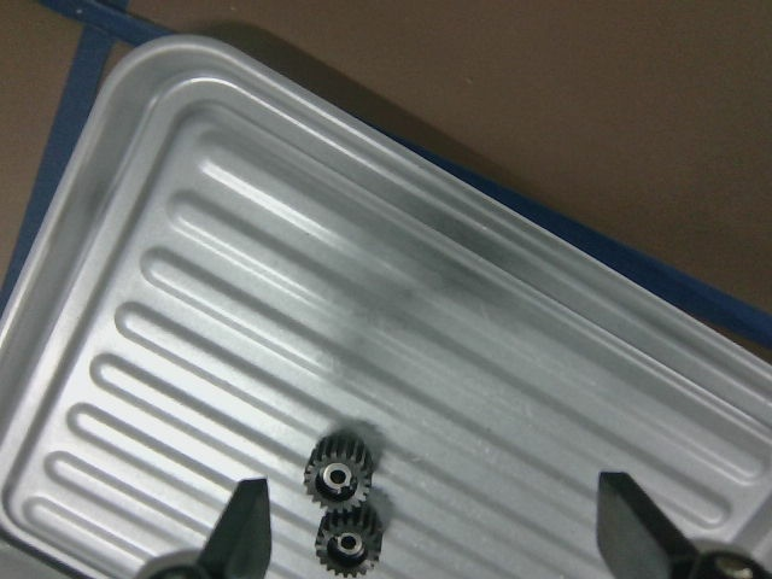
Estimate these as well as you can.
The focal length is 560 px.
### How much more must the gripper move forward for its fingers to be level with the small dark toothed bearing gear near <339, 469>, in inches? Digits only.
0.8

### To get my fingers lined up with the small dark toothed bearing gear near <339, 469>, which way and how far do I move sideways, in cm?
left by 2.8

